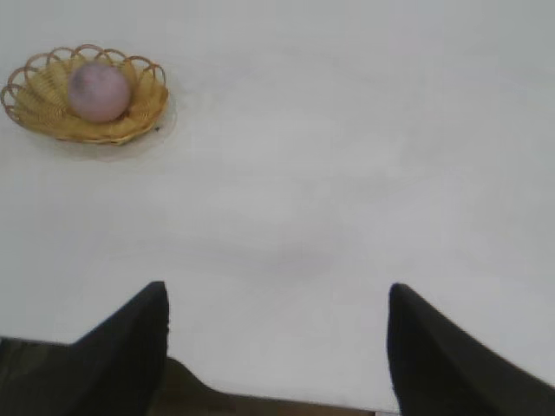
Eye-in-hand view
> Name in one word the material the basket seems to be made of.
Wicker
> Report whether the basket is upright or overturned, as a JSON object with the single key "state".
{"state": "upright"}
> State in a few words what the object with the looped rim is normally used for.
Holding small items
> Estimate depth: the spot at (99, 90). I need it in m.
0.458 m
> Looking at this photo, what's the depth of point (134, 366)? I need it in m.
0.095 m
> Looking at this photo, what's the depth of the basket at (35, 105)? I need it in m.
0.490 m
